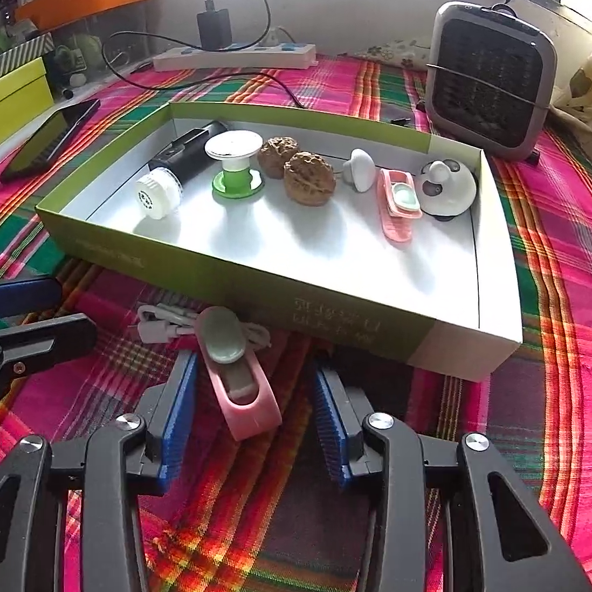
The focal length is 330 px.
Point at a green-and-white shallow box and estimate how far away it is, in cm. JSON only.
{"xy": [436, 303], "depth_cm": 14.0}
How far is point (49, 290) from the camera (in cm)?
14.8
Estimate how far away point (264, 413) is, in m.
0.102
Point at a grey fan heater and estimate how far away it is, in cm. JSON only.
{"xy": [493, 65], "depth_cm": 17.4}
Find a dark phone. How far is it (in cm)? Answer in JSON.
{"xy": [56, 133], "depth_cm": 30.6}
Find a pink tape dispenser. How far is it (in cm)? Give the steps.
Location: (245, 396)
Edge pixels: (210, 379), (258, 362)
Size in the image = √((258 - 210)² + (379 - 362)²) = 51 px
Physical size ≈ 1.7 cm
Depth = focal length × physical size / size in the image = 330 × 1.7 / 51 = 11.0 cm
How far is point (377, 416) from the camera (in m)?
0.079
